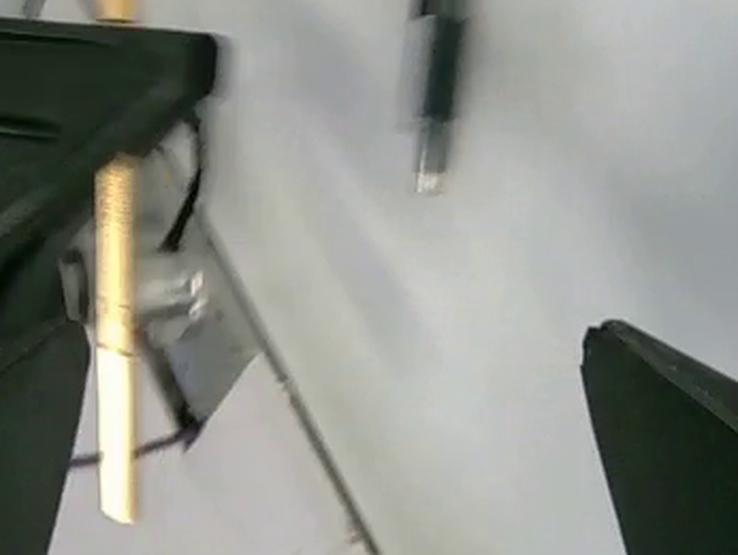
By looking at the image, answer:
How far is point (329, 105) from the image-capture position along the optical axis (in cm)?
47.0

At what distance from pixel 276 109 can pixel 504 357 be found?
21.3 centimetres

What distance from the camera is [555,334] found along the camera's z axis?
1.235 feet

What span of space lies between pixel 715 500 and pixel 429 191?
0.33 metres

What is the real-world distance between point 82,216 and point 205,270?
1.207ft

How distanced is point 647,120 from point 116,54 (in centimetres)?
22.9

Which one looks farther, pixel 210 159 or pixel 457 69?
pixel 210 159

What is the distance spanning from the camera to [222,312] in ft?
1.82

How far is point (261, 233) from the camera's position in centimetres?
52.8

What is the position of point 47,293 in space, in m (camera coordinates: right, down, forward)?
(-0.084, 0.004, 0.219)

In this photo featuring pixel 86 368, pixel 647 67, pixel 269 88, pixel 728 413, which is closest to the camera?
pixel 728 413

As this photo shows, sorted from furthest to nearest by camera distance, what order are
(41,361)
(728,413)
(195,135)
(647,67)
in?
(195,135)
(647,67)
(41,361)
(728,413)

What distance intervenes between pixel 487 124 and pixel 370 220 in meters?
0.09

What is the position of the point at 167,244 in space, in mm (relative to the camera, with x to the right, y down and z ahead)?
(-138, -23, 570)

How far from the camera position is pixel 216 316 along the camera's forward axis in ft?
1.84

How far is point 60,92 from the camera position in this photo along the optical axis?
17.9cm

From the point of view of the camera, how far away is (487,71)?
387 millimetres

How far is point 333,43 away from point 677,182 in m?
0.22

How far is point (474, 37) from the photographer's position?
0.39m

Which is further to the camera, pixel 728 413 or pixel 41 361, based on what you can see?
pixel 41 361

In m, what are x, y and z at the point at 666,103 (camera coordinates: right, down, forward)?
(0.117, -0.068, 0.327)

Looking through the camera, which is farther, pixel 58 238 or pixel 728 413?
pixel 58 238

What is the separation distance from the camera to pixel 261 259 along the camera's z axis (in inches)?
20.88
